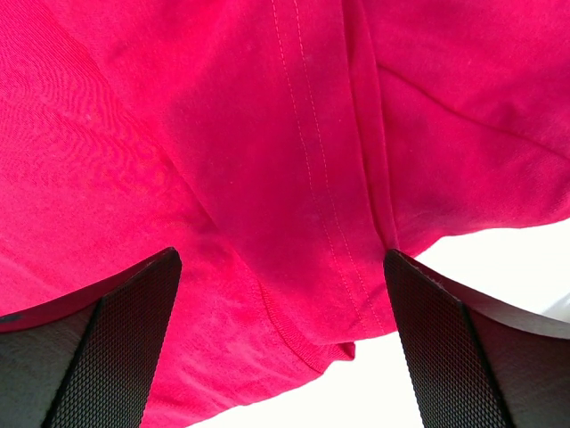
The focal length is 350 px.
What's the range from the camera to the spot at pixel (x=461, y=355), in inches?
It's about 3.3 in away.
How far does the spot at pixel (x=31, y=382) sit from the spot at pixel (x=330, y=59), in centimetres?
I get 12.0 cm.
